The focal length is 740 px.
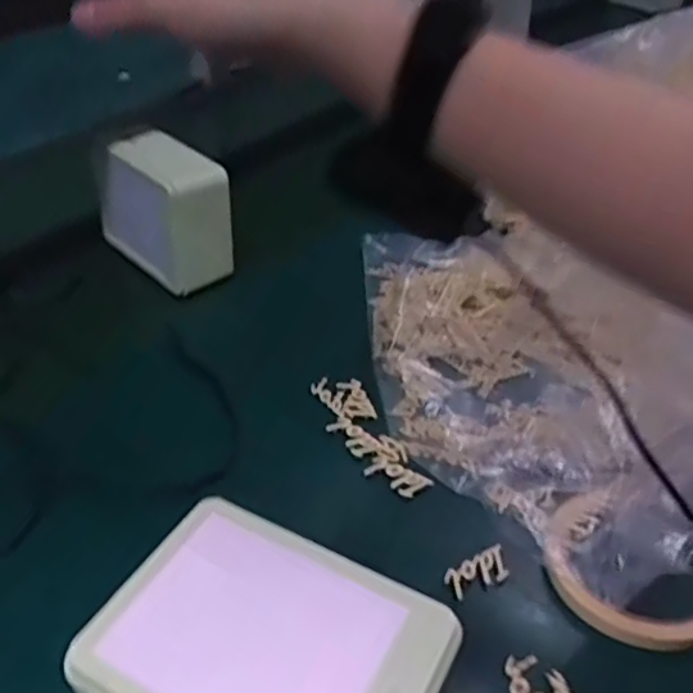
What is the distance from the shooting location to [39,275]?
1.883 ft

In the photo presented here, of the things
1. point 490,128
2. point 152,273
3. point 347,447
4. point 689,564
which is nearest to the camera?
point 689,564

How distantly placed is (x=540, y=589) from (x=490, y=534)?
0.130 ft

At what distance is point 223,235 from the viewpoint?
0.611 meters

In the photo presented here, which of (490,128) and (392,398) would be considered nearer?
(490,128)

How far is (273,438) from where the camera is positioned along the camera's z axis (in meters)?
0.479

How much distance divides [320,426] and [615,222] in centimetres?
21.6

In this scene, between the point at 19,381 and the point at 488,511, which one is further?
the point at 19,381

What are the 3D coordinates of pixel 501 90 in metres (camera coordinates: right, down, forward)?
(0.068, -0.113, 0.326)

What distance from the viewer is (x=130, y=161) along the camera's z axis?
1.972 feet

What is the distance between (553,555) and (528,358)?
17.1 cm

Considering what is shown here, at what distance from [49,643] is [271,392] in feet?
0.657

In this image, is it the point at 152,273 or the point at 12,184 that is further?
the point at 152,273

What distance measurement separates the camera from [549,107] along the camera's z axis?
0.318 meters

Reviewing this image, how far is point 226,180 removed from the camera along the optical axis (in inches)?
23.22

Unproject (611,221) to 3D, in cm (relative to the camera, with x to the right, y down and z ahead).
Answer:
(14.1, -6.6, 39.2)

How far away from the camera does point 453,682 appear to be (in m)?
0.372

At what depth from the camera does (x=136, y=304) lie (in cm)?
60.1

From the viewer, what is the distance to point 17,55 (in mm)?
842

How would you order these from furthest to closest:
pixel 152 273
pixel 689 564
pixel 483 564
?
1. pixel 152 273
2. pixel 483 564
3. pixel 689 564

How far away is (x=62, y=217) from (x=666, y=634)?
1.655ft

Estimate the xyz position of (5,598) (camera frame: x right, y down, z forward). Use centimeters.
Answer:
(-17.8, 13.2, 38.6)

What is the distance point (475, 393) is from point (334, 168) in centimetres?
20.1
